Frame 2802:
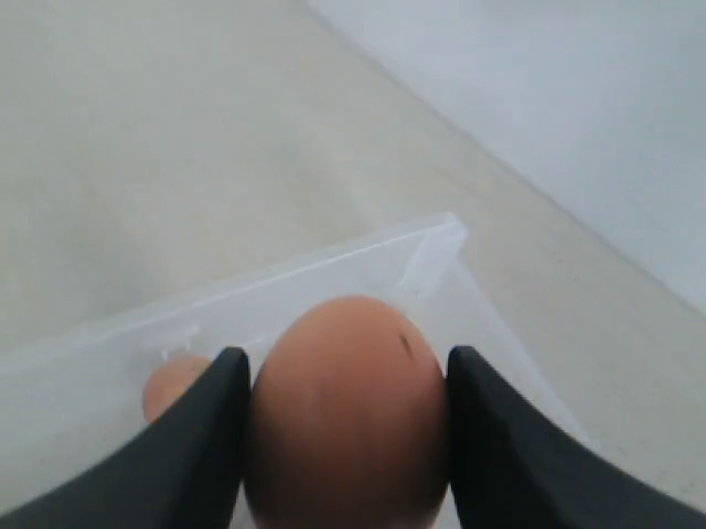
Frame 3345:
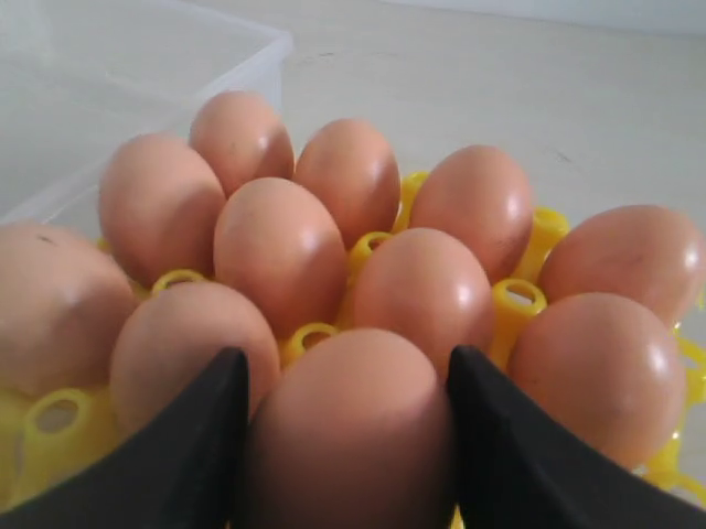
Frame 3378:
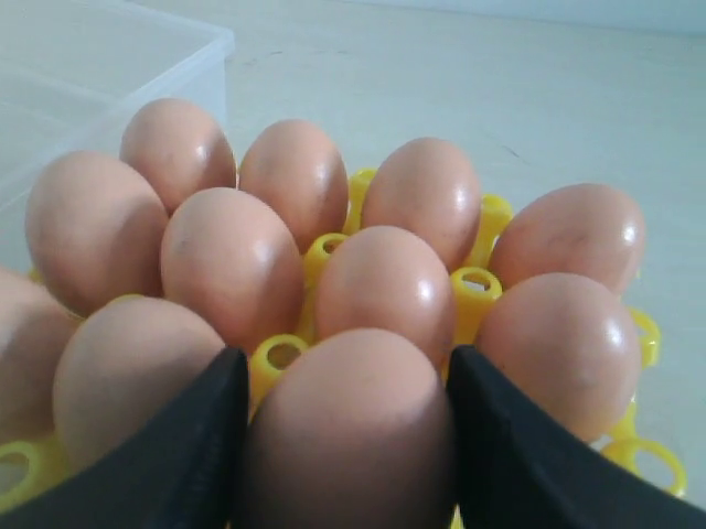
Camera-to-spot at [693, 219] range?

0.288 m.

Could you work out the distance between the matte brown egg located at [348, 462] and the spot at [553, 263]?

About 0.118 m apart.

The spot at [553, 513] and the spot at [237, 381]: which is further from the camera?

The spot at [237, 381] sits farther back.

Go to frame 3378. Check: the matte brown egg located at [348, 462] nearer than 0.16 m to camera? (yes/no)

Yes

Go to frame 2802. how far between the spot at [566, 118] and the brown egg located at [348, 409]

Close to 0.415 m.

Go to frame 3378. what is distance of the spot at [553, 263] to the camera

The depth is 0.178 m.

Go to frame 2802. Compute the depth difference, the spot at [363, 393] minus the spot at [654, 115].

Just about -0.299 m.

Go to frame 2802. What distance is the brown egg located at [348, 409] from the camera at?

Approximately 0.092 m.

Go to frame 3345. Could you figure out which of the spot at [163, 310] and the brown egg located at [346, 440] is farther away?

I'd go with the spot at [163, 310].

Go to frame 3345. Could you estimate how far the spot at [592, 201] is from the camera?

0.294 m, roughly.

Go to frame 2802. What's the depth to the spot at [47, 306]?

It's 0.321 m away.

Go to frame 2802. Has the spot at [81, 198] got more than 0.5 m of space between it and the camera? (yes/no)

No

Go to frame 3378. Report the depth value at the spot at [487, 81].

About 0.402 m from the camera.

